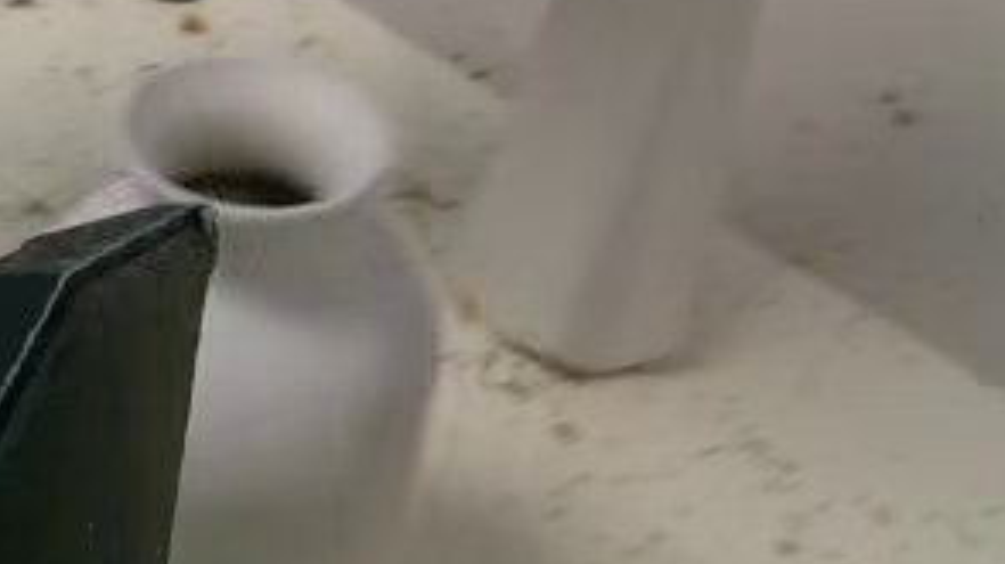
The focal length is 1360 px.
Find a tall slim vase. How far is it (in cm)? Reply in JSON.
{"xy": [596, 206], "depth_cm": 36.2}
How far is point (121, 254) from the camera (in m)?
0.09
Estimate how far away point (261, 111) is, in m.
0.24
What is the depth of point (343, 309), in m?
0.22
